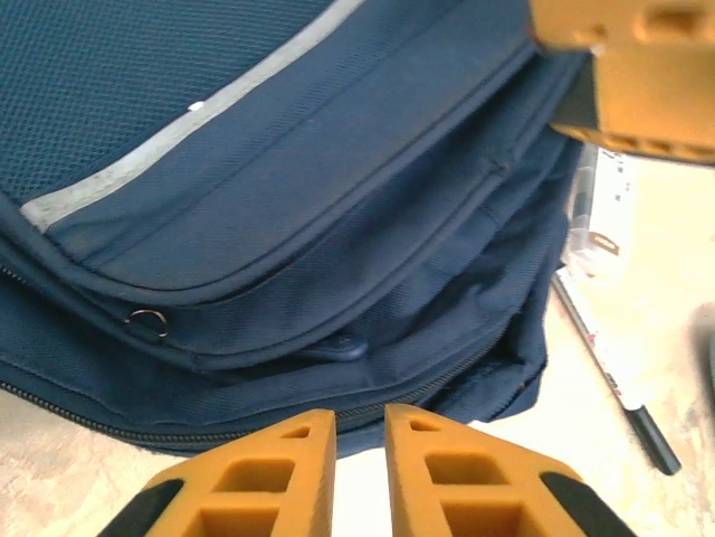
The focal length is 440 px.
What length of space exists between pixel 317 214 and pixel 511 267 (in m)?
0.081

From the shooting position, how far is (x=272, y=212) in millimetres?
129

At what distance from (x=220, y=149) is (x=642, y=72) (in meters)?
0.139

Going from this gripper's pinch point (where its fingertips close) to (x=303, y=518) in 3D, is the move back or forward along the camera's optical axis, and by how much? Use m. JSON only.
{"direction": "back", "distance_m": 0.039}

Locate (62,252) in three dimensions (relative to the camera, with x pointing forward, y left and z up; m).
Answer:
(0.119, 0.080, 0.004)

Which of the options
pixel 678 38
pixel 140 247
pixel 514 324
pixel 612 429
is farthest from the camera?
pixel 612 429

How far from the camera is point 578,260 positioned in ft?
0.871

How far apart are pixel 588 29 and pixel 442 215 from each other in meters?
0.067

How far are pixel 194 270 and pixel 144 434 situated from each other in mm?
51

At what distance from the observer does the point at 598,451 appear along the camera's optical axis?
247 mm

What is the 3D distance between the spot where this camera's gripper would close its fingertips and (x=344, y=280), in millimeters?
61

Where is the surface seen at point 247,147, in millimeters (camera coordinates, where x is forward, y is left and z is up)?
(129, 31, 35)

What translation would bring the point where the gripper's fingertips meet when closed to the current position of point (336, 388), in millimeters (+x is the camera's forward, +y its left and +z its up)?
(53, 6, -7)

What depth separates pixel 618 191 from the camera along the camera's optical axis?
0.278 metres

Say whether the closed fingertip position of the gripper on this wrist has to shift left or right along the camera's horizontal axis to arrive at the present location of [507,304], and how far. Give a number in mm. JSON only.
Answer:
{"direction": "right", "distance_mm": 57}

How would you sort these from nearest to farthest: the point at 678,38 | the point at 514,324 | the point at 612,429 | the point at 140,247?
the point at 678,38, the point at 140,247, the point at 514,324, the point at 612,429

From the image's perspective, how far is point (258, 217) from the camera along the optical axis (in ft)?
0.423

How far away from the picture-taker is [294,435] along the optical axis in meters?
0.079

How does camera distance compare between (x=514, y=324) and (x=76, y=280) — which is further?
(x=514, y=324)

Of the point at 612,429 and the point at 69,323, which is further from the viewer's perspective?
the point at 612,429

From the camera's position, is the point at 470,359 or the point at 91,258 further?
the point at 470,359

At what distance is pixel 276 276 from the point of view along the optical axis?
145 millimetres

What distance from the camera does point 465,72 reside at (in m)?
0.139

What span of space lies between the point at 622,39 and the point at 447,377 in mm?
116

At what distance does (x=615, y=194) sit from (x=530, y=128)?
0.532 feet

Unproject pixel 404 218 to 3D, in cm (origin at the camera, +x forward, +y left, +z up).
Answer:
(15.1, -1.8, 1.6)

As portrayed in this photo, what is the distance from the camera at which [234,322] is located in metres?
0.143
